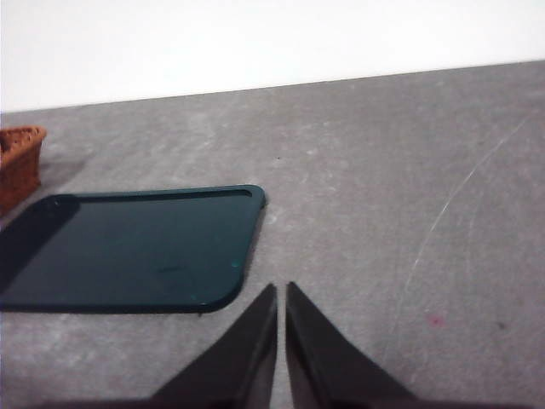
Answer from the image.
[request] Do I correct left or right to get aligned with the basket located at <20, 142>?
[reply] Left
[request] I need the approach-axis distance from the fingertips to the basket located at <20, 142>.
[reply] About 13.2 in
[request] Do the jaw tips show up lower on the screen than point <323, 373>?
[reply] No
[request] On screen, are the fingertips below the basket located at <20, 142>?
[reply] Yes
